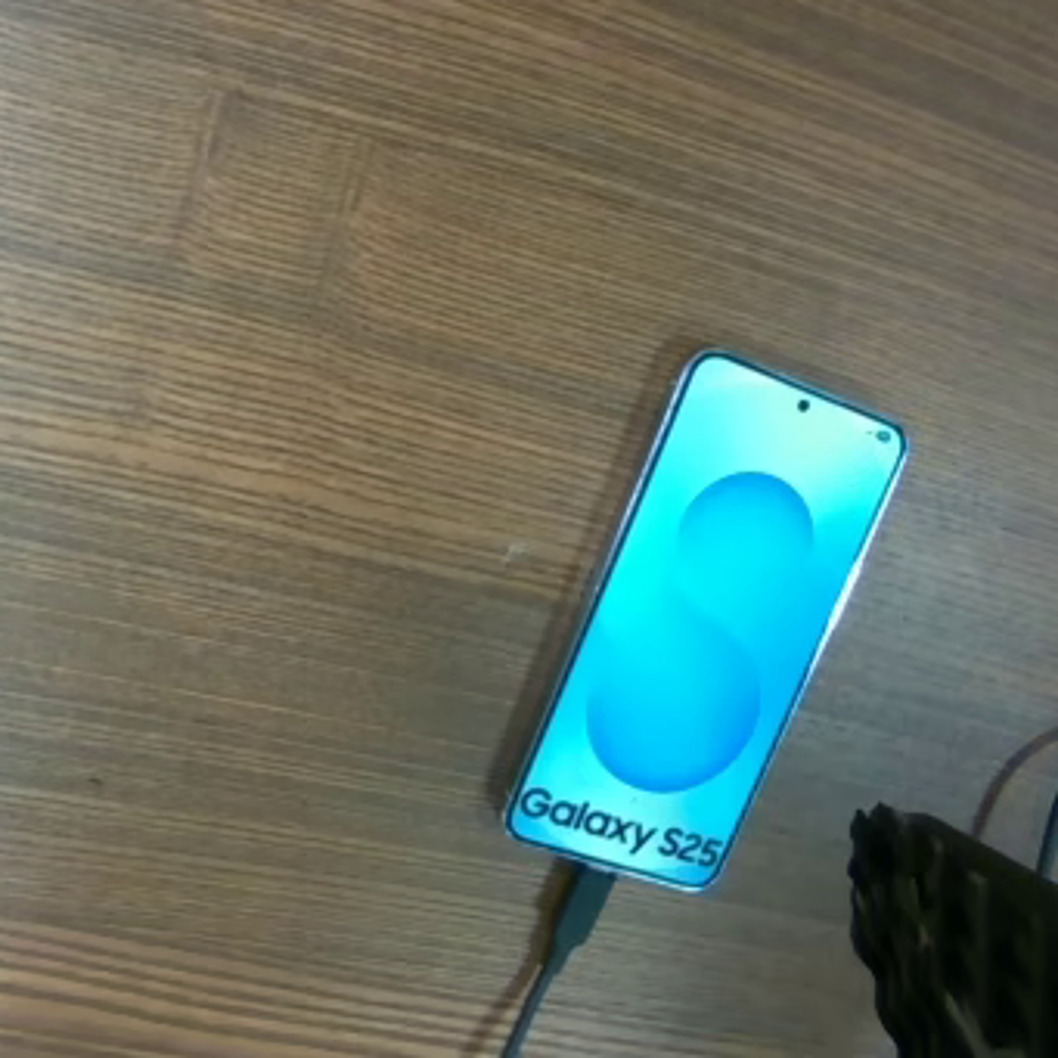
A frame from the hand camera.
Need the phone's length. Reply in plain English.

From one end to the other, the phone is roughly 146mm.

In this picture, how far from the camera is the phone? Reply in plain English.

The distance from the camera to the phone is 273mm.

